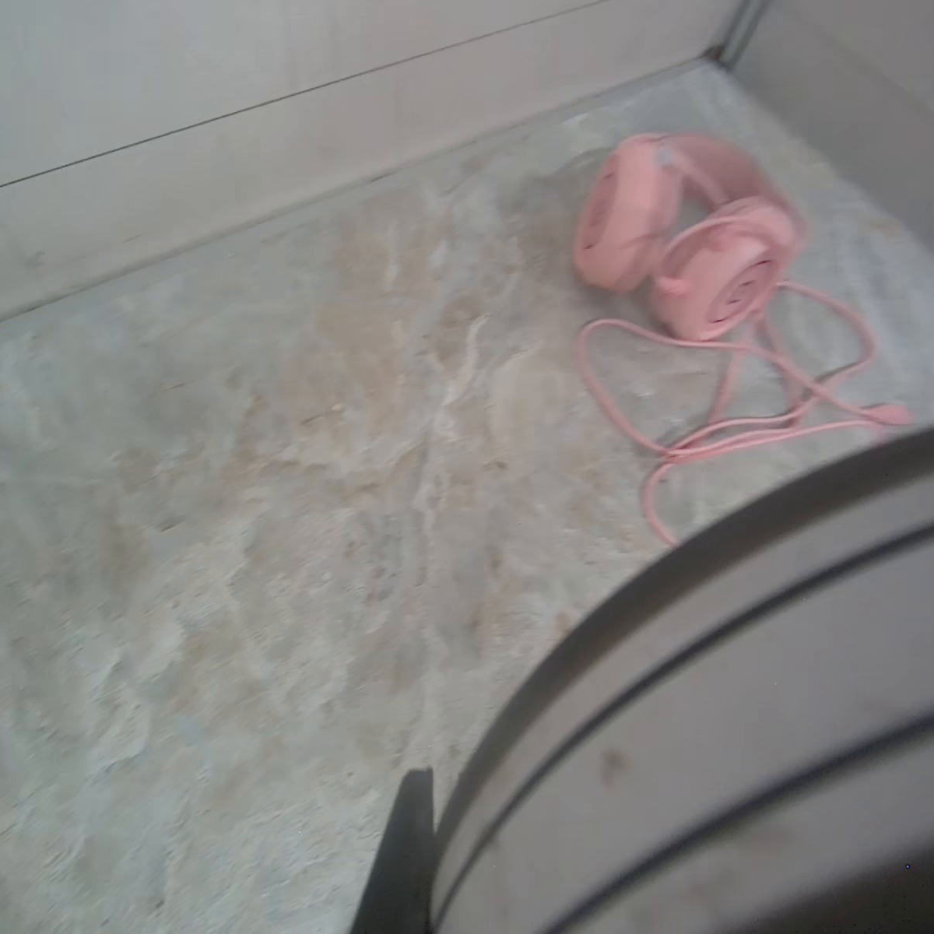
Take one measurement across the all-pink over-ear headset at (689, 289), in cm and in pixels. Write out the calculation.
Physical size ≈ 24.6 cm
Endpoints: (616, 148), (768, 443)
Size in pixels = sqrt((768 - 616)^2 + (443 - 148)^2) = 332 px
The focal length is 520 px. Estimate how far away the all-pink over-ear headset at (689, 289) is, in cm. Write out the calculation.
Depth = focal length * physical size / size in pixels = 520 * 24.6 / 332 = 38.5 cm
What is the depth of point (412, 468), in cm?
37.9
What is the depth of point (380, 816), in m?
0.296
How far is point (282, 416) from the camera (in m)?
0.385
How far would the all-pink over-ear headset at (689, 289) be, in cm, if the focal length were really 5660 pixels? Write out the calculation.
Depth = focal length * physical size / size in pixels = 5660 * 24.6 / 332 = 419.4 cm
